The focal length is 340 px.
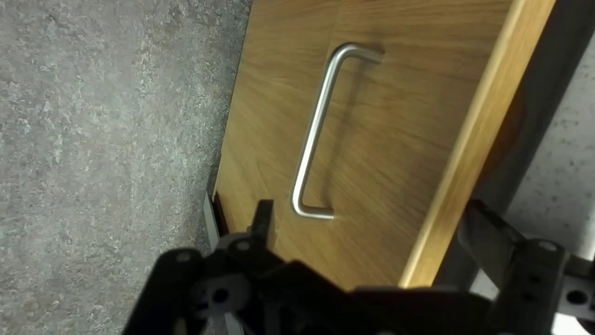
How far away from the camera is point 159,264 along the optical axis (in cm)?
10.5

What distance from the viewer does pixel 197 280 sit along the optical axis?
10.5 centimetres

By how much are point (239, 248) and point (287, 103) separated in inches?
14.92

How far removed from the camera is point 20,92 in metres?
0.771

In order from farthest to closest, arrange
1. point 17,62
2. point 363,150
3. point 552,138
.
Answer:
point 17,62
point 363,150
point 552,138

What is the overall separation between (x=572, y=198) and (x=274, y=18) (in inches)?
21.79

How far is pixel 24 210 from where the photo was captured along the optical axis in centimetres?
85.8

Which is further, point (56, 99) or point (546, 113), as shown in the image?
point (56, 99)

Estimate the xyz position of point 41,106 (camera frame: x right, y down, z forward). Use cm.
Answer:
(-59.9, -14.3, 79.3)

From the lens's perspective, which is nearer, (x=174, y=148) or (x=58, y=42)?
(x=58, y=42)

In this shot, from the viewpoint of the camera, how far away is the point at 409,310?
0.088 m

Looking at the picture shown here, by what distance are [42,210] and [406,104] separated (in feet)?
3.274

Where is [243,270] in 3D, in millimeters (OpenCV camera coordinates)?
(-17, 31, 104)

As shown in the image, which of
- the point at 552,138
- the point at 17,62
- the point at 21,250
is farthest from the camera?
the point at 21,250

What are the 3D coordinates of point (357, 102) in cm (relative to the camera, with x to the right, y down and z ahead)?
(4.1, -4.5, 23.7)

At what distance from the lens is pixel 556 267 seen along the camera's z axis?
10.0 centimetres

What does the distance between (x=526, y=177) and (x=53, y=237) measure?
3.535ft

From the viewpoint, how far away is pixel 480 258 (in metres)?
0.140

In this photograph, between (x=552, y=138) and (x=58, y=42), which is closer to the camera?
(x=552, y=138)

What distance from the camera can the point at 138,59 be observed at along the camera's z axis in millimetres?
824

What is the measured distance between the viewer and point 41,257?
91.2cm

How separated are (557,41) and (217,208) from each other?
27.99 inches

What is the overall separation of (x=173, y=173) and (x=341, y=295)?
93.5cm
